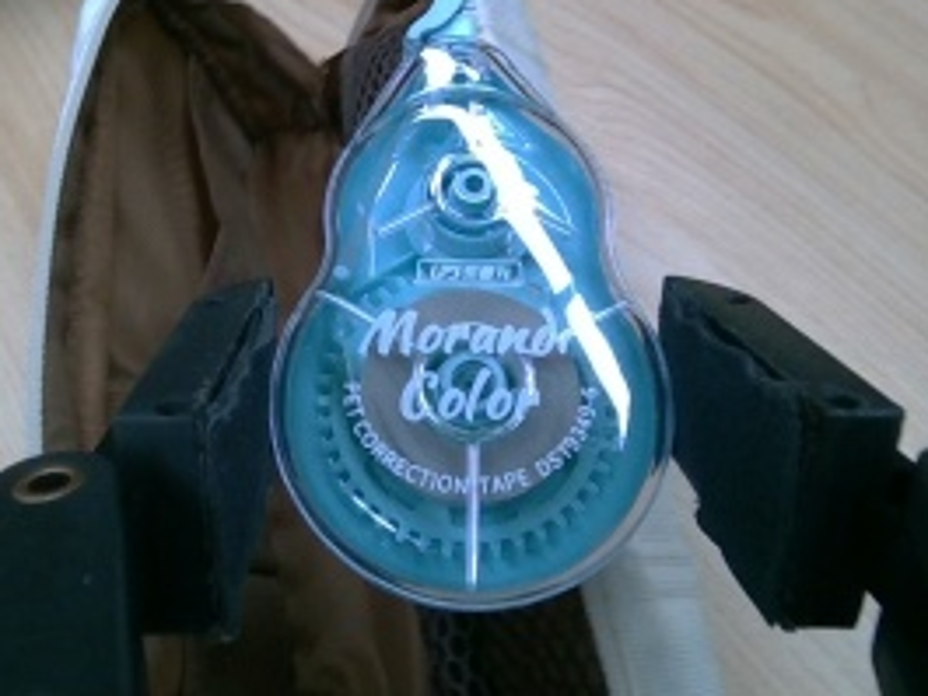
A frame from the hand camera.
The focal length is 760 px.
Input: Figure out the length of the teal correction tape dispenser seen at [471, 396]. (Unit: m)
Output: 0.059 metres
